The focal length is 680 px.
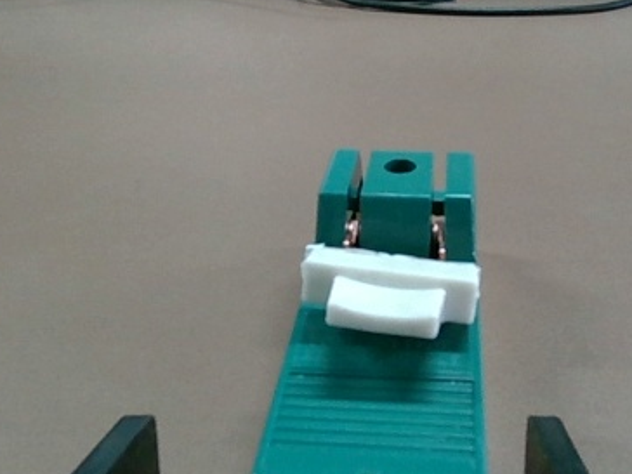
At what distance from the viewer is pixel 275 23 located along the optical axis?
0.49 meters

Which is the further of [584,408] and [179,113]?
[179,113]

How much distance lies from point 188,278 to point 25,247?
6.6cm

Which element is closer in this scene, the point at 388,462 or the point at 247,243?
the point at 388,462

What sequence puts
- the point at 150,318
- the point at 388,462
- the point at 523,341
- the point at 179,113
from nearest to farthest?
1. the point at 388,462
2. the point at 523,341
3. the point at 150,318
4. the point at 179,113

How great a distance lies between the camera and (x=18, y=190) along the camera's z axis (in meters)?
0.29

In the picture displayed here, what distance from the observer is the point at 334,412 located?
134mm

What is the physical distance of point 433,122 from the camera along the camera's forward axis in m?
0.33

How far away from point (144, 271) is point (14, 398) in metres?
0.06

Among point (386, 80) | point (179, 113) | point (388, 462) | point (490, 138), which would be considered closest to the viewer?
point (388, 462)

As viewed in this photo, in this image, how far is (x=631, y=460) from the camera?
152 mm

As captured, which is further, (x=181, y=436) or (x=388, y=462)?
(x=181, y=436)

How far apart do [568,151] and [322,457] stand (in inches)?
8.39

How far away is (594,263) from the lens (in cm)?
21.8

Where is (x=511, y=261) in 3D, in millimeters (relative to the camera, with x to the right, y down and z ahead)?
(66, 8, 223)

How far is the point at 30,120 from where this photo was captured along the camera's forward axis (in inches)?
13.87

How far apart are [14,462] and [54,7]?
468 mm

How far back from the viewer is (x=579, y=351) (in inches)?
7.23

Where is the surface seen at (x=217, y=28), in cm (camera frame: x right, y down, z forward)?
(-6.9, -14.8, 48.4)

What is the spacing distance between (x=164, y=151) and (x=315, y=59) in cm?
14.2

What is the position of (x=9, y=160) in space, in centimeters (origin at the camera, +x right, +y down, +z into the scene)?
(-13.5, -3.4, 31.3)

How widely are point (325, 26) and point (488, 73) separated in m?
0.14

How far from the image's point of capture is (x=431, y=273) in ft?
0.46
